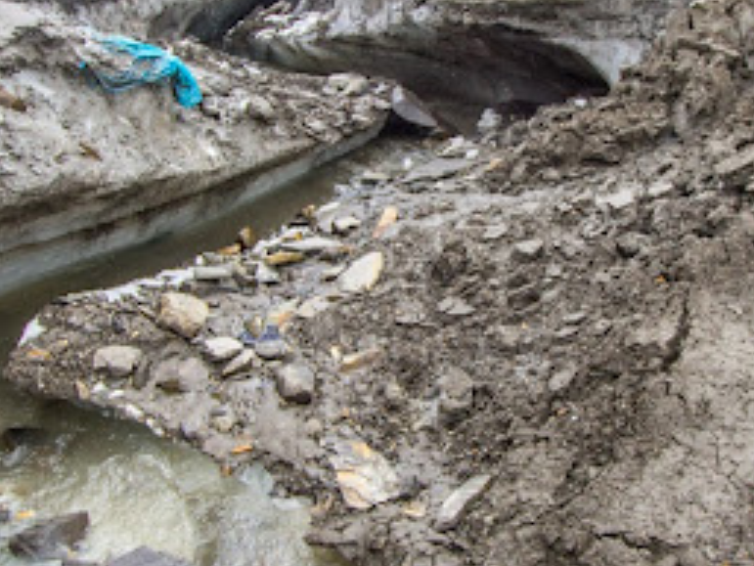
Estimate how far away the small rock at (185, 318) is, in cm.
446.1
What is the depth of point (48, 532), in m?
3.432
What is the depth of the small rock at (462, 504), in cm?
326.8
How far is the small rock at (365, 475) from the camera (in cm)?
353.3
